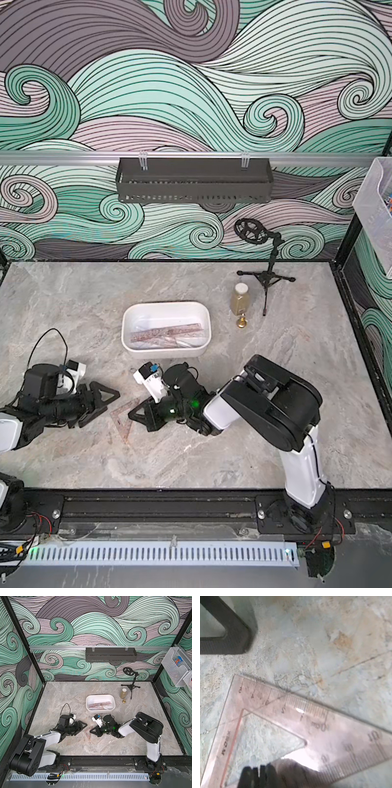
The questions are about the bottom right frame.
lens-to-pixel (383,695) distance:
0.087 m.
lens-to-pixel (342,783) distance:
0.091 m.
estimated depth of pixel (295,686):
0.107 m.
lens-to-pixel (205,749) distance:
0.135 m.
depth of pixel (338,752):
0.092 m.
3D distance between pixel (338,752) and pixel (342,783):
0.010 m.
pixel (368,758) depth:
0.087 m.
